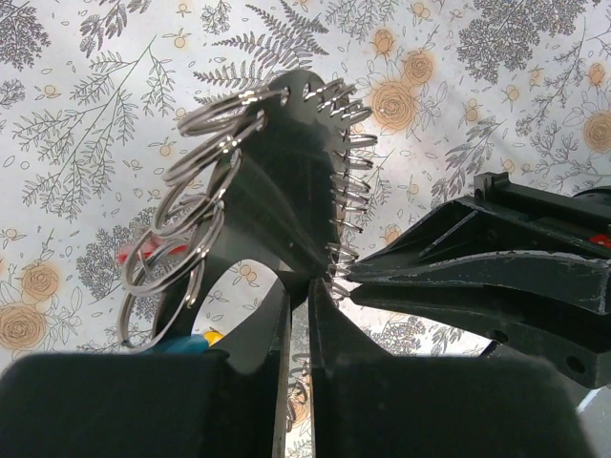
[INFO] camera range to the point at (243,301): 32.5 cm.
[INFO] greater camera distance (the point at (265,242), the point at (374,61)): The point at (374,61).
[INFO] the point at (246,333) distance from lens: 8.7 cm.
[INFO] estimated depth of the point at (110,270): 30.6 cm.
